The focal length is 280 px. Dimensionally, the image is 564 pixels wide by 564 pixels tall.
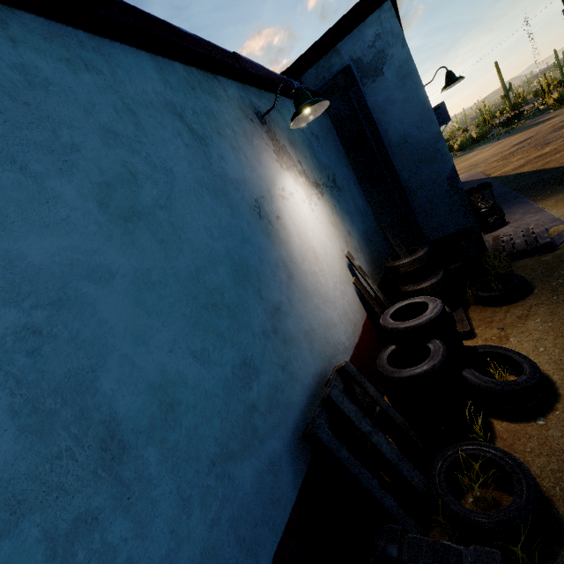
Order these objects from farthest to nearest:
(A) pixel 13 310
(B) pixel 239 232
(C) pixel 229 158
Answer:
(C) pixel 229 158, (B) pixel 239 232, (A) pixel 13 310

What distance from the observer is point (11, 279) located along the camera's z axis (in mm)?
1079

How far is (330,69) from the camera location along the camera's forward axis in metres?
5.27

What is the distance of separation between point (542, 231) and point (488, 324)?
9.21 feet

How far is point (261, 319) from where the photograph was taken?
2.13 metres

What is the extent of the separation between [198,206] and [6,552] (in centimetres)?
179

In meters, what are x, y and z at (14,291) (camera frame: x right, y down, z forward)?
(-1.02, 0.04, 1.08)

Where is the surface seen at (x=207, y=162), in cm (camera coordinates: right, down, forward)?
(-58, -94, 221)

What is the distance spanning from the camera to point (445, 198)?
5.29m

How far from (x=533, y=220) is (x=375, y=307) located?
503 centimetres

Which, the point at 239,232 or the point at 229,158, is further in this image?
the point at 229,158

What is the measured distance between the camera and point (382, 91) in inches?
199

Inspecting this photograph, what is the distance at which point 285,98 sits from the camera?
13.2 feet

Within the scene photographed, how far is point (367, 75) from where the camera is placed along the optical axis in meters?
5.07

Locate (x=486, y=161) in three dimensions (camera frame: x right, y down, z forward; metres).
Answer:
(12.69, -7.45, 17.47)

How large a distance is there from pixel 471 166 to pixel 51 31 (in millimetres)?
22857

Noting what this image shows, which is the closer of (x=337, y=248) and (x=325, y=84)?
(x=337, y=248)

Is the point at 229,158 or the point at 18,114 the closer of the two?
the point at 18,114

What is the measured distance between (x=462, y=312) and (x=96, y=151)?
4533 millimetres

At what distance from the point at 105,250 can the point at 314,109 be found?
2.69 meters

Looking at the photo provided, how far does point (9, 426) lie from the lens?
958mm

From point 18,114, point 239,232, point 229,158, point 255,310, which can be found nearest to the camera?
point 18,114

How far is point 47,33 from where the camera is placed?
4.94ft
